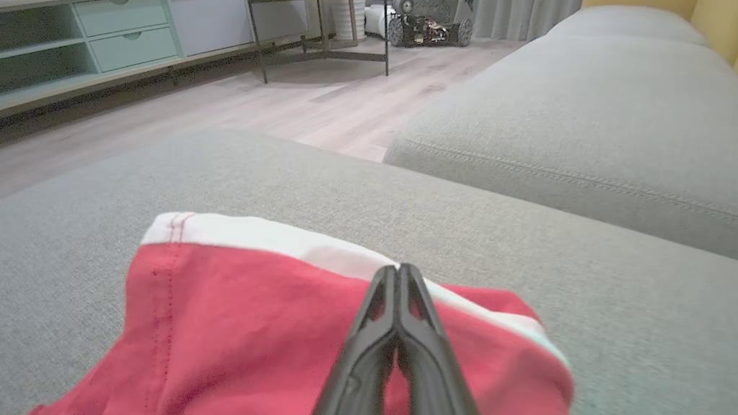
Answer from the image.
Of the two, point (440, 276) and the sideboard at (125, 24), which is closest to the camera?
1) the sideboard at (125, 24)
2) point (440, 276)
2) point (440, 276)
Of the two, point (253, 300) and point (377, 86), which is closest to the camera?
1) point (377, 86)
2) point (253, 300)
2) point (253, 300)
Of the two, point (147, 396) and point (525, 222), which is closest to the camera?
1) point (525, 222)
2) point (147, 396)
2) point (147, 396)
Of the two, point (677, 88) and point (164, 307), which is closest to the camera?
1) point (677, 88)
2) point (164, 307)
2) point (164, 307)
What is the true 3D distance from point (677, 88) to the sideboard at (125, 24)?
1) 217.1 centimetres
2) 315.9 centimetres
1) 217.1 centimetres
Next, the distance between point (164, 307) and point (377, 86).
1) 119.0 centimetres
2) 205.4 centimetres
3) 354.6 centimetres
4) 612.2 centimetres
2) 205.4 centimetres
